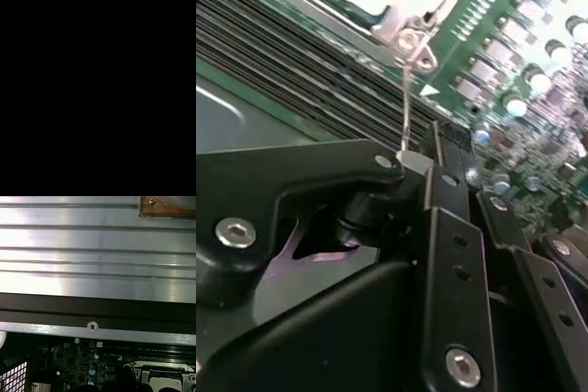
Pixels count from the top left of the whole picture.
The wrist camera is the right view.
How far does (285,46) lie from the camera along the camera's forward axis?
192 millimetres

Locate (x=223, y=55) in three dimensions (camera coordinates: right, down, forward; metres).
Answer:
(-0.074, -0.062, 0.195)

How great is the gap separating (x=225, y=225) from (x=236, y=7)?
141 millimetres

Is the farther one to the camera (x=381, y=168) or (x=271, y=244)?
(x=381, y=168)

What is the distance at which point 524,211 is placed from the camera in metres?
0.238

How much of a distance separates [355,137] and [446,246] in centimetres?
13.5

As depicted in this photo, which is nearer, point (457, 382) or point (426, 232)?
point (457, 382)

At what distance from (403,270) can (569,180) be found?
16.2cm

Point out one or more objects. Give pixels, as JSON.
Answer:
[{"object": "thin wire locking lever", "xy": [406, 103]}]

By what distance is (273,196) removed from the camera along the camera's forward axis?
0.087 m

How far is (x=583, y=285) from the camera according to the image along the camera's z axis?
4.31 inches

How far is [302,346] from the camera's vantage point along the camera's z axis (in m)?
0.066

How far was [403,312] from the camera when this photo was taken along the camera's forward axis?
8.0 cm

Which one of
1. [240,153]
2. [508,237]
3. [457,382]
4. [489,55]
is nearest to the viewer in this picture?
[457,382]

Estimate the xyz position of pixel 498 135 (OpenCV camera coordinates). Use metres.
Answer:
(0.051, -0.029, 0.210)

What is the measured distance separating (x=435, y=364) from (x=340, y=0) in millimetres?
156

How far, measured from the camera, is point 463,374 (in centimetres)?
6.5

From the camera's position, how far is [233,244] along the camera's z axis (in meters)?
0.073
